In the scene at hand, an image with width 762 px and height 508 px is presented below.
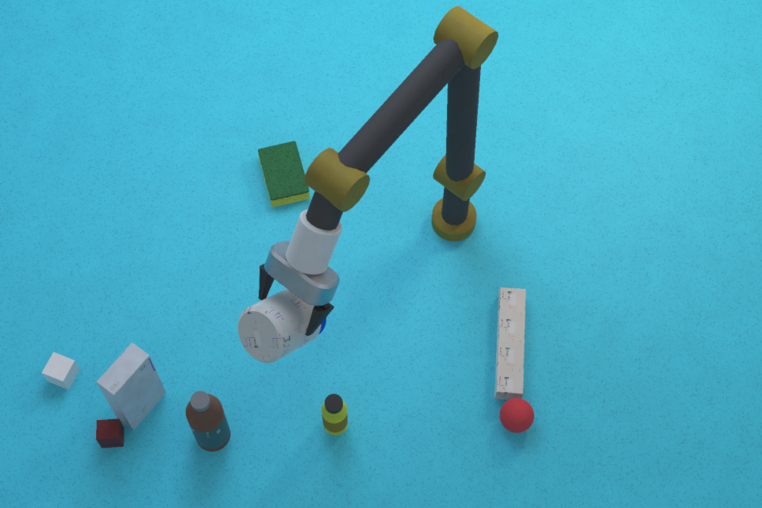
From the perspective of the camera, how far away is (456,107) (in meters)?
1.848

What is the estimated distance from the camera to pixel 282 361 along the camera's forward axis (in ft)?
7.000

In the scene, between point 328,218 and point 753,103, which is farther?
point 753,103

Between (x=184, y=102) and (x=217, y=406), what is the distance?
0.691 m

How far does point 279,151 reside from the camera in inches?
89.98

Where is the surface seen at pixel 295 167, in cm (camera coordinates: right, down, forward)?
(-15.8, -16.0, 227.0)

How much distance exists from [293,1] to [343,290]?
0.654m

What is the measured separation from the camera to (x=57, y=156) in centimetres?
231.5

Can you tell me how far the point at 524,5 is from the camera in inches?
97.56

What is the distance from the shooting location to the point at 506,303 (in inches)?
84.47

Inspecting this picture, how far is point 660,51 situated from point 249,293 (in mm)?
951

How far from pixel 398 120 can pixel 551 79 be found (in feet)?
2.618

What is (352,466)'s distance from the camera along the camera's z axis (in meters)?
2.051

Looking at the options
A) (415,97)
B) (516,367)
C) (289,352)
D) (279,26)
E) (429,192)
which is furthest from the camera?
(279,26)

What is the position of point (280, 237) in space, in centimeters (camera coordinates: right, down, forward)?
(-18.4, -3.0, 224.1)

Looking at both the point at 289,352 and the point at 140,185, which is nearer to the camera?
the point at 289,352

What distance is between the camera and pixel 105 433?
6.641ft
